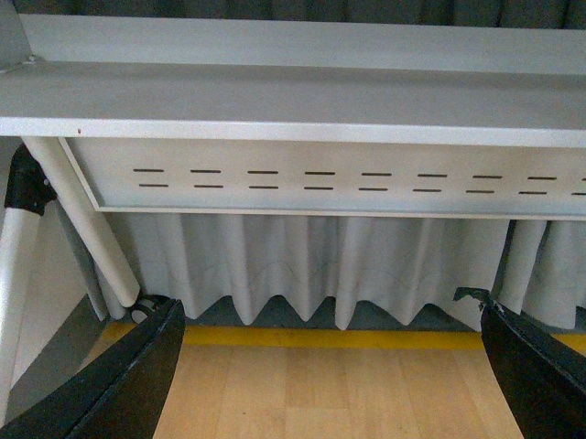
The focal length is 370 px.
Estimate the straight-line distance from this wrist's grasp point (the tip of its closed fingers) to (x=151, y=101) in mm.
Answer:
428

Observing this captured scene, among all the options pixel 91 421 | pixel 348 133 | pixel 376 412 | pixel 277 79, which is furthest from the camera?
pixel 376 412

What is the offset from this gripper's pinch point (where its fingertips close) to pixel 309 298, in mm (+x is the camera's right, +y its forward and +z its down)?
(27, 698, 140)

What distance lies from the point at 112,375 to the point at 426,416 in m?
0.749

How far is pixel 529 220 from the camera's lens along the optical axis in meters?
0.670

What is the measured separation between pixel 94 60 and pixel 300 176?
1.254 ft

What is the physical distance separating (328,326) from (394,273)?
191 mm

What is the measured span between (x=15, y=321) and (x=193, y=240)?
1.046 ft

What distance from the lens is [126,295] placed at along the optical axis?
2.263 ft

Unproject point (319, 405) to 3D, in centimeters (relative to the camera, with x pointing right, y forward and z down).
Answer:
(5.0, 69.4, 34.5)

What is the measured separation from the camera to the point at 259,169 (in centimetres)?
59.2

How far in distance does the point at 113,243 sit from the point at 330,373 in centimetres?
49.5

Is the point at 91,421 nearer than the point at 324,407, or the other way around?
the point at 91,421

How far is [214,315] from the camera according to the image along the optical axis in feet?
2.702

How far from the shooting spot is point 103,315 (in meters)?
0.766

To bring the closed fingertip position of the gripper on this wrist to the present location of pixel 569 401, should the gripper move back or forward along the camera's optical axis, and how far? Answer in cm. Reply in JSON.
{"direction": "back", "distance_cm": 3.2}

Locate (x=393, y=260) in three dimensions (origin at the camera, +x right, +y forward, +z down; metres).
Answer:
(0.216, 0.786, 0.076)

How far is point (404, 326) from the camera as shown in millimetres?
823

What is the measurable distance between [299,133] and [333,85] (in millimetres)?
175

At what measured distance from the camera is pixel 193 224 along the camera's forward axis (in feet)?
2.385

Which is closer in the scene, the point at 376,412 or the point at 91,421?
the point at 91,421

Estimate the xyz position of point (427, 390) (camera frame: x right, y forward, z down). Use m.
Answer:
(0.266, 0.718, 0.329)

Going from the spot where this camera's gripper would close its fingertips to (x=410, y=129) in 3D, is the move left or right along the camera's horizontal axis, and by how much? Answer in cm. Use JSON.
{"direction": "right", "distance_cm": 12.2}

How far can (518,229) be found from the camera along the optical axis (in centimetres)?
69.2

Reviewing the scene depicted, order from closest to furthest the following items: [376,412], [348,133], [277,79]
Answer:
[348,133]
[277,79]
[376,412]

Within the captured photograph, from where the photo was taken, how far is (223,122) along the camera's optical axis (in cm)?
39.0
